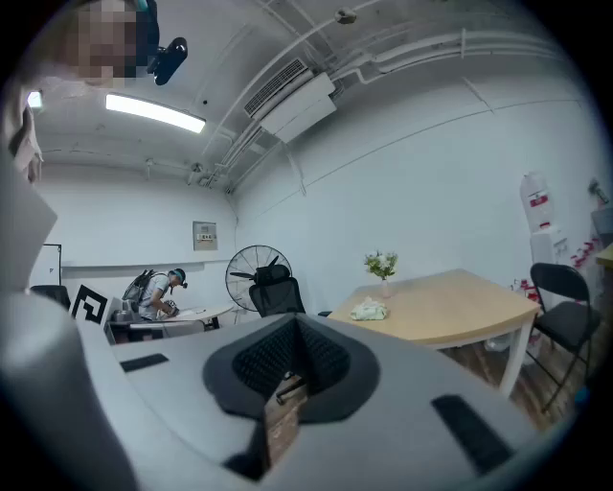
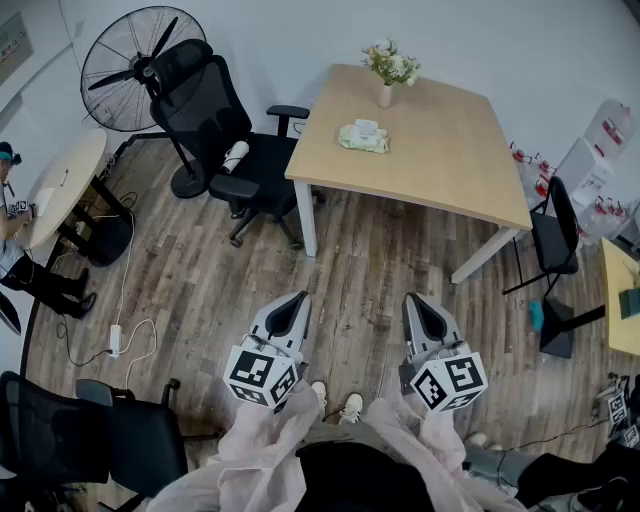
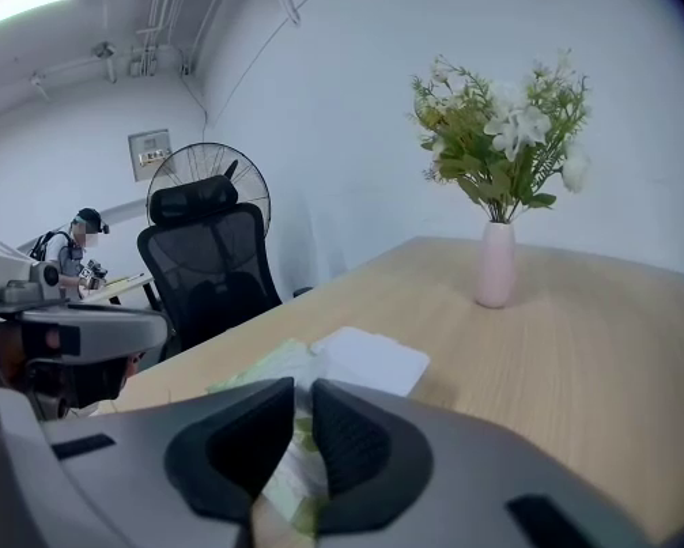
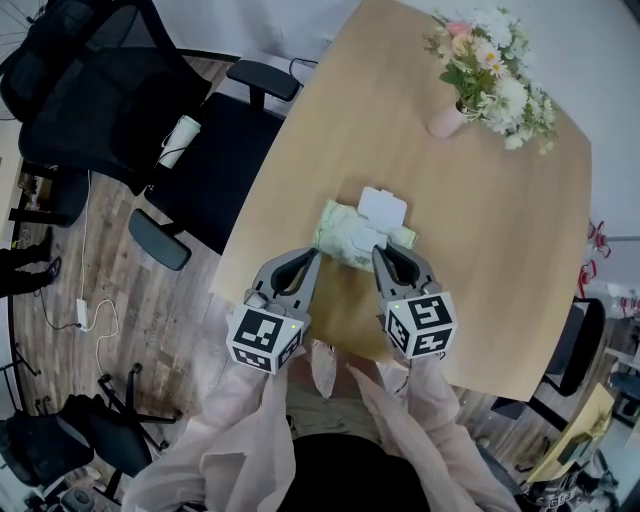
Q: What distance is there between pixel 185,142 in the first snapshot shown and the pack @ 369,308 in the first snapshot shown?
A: 2.96 m
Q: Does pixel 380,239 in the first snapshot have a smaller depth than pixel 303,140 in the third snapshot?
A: no
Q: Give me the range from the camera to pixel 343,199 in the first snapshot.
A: 1.57 m
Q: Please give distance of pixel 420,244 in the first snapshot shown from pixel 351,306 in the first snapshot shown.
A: 0.88 m
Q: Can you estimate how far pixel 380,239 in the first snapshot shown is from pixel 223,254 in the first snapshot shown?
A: 2.60 m
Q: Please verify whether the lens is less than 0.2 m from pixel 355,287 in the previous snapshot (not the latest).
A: no
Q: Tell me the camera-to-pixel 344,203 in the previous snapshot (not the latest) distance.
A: 1.01 m
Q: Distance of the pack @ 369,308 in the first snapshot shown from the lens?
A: 0.66 m
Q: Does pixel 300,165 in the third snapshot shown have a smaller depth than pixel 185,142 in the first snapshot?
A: yes
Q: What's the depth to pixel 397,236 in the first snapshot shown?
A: 1.23 m
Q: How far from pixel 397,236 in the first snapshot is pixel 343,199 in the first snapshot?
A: 0.70 m
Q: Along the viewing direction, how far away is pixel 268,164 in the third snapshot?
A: 1.30 m
